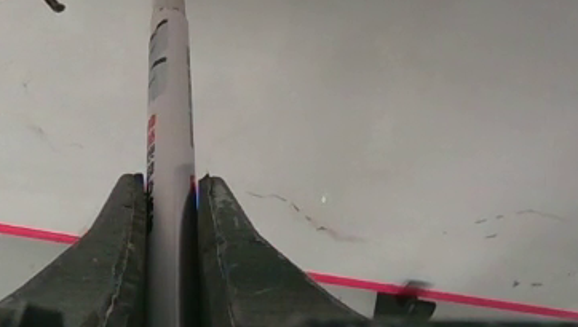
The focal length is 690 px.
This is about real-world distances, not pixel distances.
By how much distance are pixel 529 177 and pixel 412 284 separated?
8.4 centimetres

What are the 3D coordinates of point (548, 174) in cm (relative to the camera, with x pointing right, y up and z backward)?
(9.9, -0.4, -28.7)

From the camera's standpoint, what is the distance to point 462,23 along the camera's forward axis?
223 mm

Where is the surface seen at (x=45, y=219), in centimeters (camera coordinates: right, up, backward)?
(-10.3, -2.4, -28.0)

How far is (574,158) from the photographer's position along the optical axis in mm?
281

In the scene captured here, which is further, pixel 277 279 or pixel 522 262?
pixel 522 262

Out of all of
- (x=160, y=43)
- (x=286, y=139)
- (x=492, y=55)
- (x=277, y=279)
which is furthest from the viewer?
(x=286, y=139)

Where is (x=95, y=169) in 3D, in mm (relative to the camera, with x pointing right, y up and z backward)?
(-75, -3, -259)

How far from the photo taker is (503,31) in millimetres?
228

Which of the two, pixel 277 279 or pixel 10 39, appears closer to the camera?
pixel 277 279

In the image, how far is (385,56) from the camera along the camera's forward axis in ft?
0.76

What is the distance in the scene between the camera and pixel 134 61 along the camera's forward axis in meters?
0.22

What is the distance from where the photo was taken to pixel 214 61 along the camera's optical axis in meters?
0.22

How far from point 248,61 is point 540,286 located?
0.675 feet

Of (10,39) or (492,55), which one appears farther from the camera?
(492,55)

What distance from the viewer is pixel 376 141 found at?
26.2 cm

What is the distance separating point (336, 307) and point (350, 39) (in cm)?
15.3

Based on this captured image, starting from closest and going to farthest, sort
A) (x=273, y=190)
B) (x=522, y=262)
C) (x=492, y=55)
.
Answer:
(x=492, y=55) → (x=273, y=190) → (x=522, y=262)

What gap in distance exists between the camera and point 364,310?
366 millimetres

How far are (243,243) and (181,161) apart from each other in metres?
0.04

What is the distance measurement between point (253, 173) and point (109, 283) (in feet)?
0.60

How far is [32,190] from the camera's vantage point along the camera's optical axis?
0.26 meters

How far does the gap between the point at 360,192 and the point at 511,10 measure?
0.10 m
